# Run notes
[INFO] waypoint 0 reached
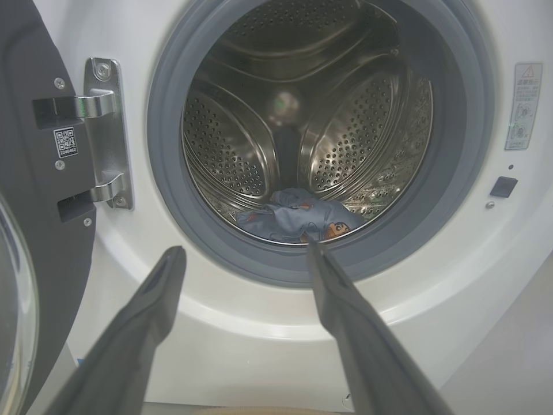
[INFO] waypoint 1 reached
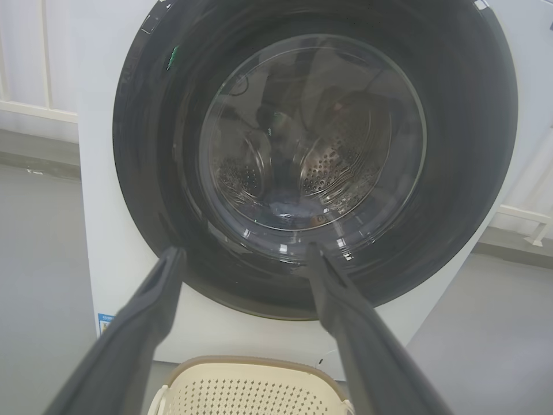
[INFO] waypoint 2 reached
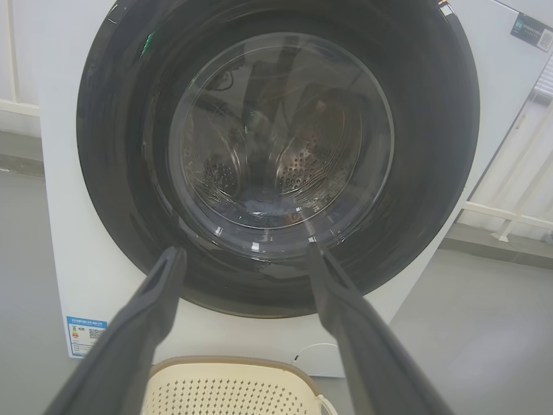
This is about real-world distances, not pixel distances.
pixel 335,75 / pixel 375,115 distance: 3 inches
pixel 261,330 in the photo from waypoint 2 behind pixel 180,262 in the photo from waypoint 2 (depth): 17 inches
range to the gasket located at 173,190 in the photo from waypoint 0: 11 inches
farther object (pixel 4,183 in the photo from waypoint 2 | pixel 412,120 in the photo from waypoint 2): pixel 4,183 in the photo from waypoint 2
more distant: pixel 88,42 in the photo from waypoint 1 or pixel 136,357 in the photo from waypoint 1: pixel 88,42 in the photo from waypoint 1
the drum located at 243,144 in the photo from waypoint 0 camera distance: 25 inches
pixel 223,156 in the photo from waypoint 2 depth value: 15 inches
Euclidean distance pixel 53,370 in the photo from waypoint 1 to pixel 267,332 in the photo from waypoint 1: 16 inches
